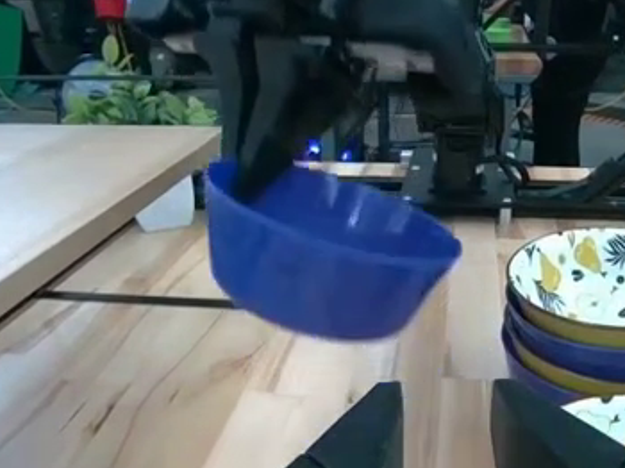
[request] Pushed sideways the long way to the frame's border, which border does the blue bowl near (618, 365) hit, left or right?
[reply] left
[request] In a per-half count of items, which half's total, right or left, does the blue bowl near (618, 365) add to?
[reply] right
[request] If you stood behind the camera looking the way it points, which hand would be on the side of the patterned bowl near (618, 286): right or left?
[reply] right
